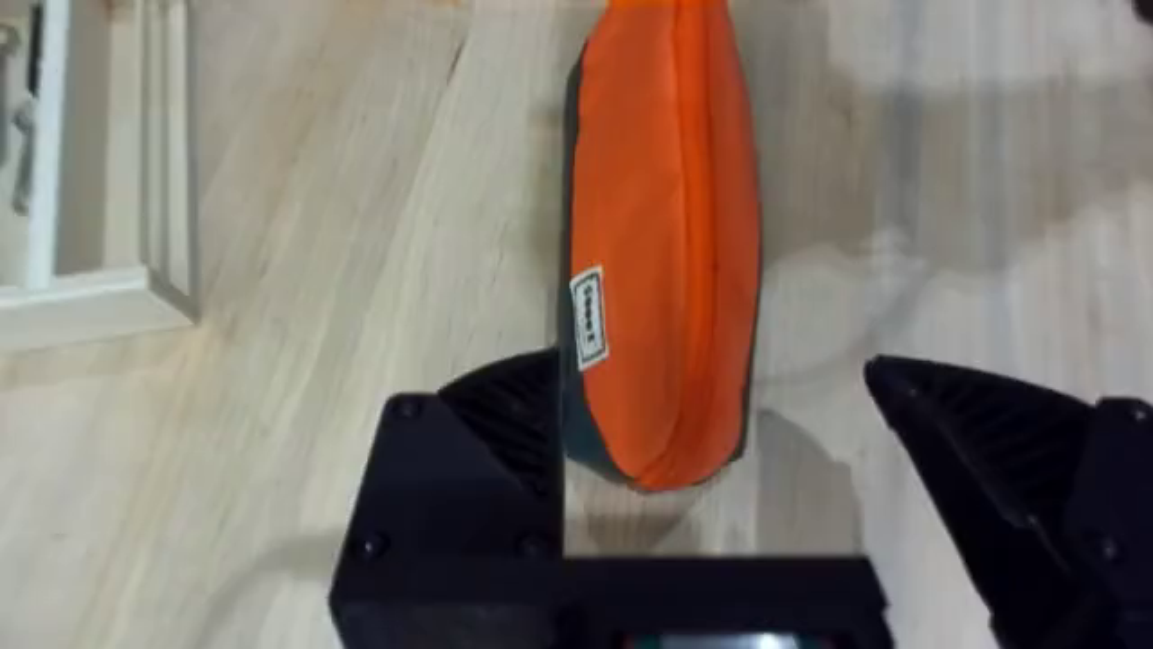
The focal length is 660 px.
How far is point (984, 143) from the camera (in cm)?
35.6
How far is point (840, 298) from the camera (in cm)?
31.8
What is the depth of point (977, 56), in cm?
37.6
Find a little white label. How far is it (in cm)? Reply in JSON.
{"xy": [586, 285], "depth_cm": 24.4}
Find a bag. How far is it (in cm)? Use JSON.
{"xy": [635, 348], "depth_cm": 22.3}
